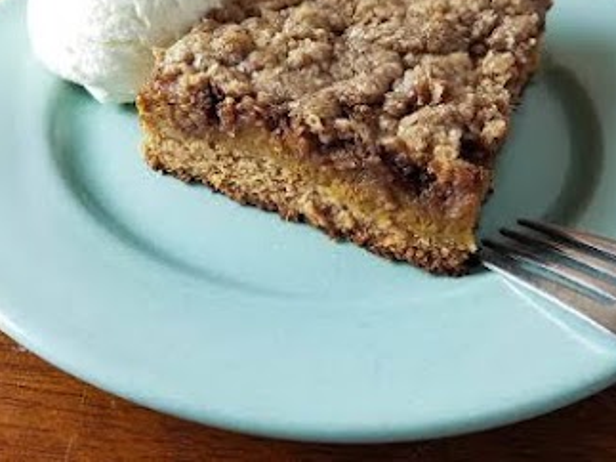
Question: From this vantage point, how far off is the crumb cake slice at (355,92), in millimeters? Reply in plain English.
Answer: From where the picture was taken, the crumb cake slice at (355,92) is about 394 mm away.

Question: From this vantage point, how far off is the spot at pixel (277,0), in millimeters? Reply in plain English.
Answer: From where the picture was taken, the spot at pixel (277,0) is about 432 mm away.

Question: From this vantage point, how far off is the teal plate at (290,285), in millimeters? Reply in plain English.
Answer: From where the picture was taken, the teal plate at (290,285) is about 388 mm away.

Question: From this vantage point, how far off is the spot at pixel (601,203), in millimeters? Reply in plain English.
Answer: From where the picture was taken, the spot at pixel (601,203) is about 400 mm away.

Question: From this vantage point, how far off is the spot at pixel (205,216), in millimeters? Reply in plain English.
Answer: From where the picture was taken, the spot at pixel (205,216) is about 410 mm away.

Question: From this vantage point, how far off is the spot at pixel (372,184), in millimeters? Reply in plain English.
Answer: From where the picture was taken, the spot at pixel (372,184) is about 392 mm away.

